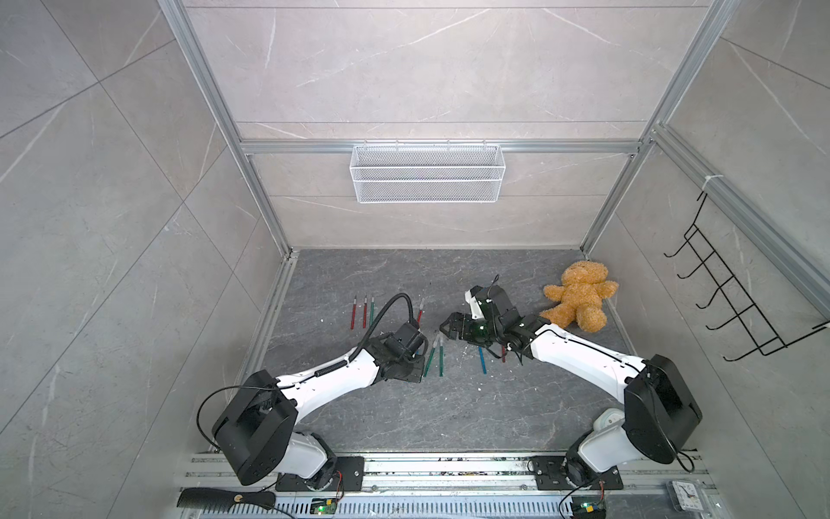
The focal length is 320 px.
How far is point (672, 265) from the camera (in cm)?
86.8
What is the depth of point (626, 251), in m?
1.046
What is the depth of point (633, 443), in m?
0.477
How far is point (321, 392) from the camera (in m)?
0.486
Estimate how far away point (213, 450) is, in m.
0.832
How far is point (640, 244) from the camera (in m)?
1.006
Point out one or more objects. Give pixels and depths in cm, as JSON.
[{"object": "green carving knife", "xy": [428, 363], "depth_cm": 93.5}, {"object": "white wire mesh basket", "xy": [378, 178], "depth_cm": 89.6}]
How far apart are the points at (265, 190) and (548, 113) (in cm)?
91.9
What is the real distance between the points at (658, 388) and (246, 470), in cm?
60.9
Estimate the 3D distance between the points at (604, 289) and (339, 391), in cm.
83.2
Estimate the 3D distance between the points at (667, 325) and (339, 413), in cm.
93.9
